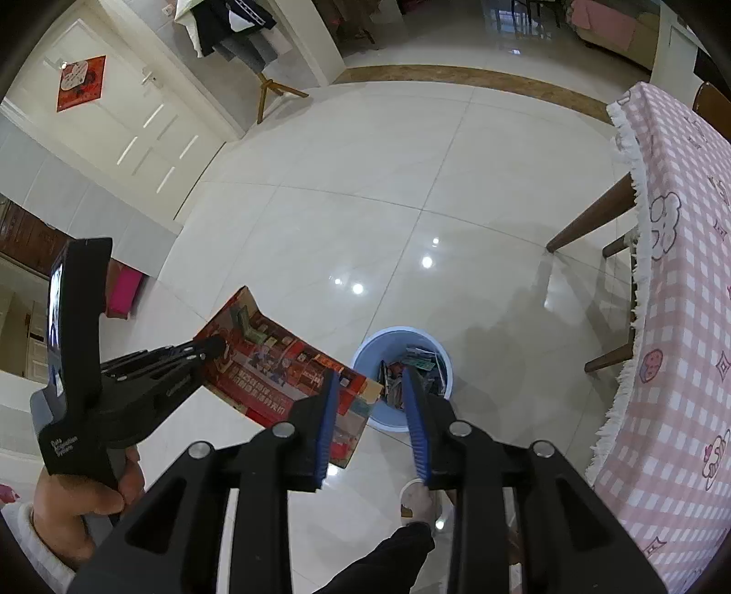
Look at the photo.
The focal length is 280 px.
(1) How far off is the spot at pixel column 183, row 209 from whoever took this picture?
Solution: 1.689 m
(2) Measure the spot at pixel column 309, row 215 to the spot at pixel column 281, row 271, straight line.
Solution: 0.279 m
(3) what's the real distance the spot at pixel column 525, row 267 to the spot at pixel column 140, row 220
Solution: 2.071 m
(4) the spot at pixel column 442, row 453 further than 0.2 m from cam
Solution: Nope
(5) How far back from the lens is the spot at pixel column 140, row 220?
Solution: 1.289 m
